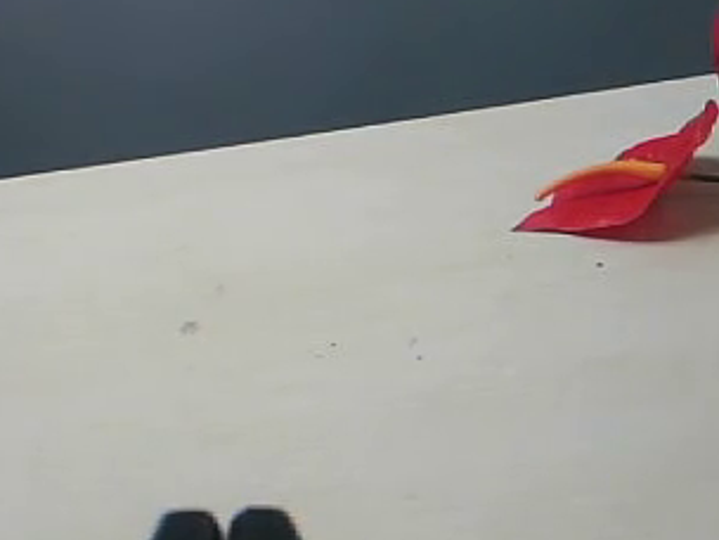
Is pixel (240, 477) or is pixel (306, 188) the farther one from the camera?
pixel (306, 188)

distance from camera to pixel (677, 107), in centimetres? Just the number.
71.0

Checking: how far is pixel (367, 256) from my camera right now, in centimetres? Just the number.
57.5

